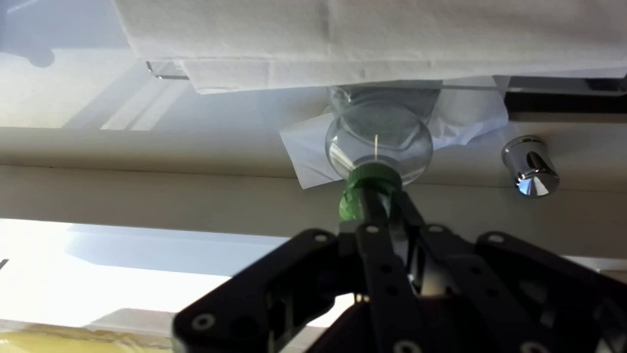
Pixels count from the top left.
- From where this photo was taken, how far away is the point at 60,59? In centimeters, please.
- 41.3 centimeters
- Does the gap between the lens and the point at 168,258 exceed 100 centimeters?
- No
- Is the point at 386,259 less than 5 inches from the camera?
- Yes
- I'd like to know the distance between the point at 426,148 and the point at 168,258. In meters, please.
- 0.417 meters
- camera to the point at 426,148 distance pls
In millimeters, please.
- 209 millimeters
